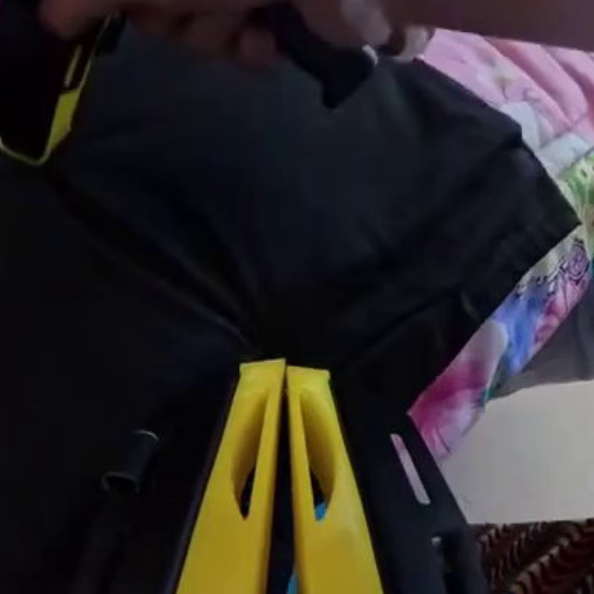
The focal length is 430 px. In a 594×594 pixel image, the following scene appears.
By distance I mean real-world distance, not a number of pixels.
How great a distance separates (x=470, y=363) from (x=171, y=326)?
159 millimetres

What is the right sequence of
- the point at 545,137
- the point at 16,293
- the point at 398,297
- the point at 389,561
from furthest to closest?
the point at 545,137 → the point at 398,297 → the point at 16,293 → the point at 389,561

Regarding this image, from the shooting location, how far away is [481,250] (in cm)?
21.2

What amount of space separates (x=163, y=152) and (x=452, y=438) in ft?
0.71

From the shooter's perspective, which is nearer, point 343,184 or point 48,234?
point 48,234

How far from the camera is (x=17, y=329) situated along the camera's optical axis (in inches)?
5.72

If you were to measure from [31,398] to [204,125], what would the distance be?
149 mm

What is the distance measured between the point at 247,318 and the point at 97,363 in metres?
0.06

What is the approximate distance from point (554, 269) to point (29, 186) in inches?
12.50

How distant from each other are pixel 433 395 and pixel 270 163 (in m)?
0.14

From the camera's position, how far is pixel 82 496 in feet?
0.41

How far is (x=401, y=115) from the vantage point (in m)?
0.23

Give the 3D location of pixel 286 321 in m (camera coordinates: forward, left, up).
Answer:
(0.170, 0.004, -0.009)

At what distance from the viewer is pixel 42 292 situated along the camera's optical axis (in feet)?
0.50

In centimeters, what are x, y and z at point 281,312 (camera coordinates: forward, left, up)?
(17.1, 0.6, -0.6)

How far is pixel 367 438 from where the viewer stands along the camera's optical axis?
0.09 meters

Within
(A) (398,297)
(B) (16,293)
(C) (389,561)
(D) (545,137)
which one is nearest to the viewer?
(C) (389,561)

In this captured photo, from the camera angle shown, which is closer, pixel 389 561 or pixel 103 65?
pixel 389 561

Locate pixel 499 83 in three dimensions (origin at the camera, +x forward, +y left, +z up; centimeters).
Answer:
(27.6, -14.4, 15.8)

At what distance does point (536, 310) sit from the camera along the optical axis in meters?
0.27

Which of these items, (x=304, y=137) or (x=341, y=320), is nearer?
(x=341, y=320)

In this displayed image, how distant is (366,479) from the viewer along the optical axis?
3.20 inches

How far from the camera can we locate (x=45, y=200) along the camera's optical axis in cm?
17.2
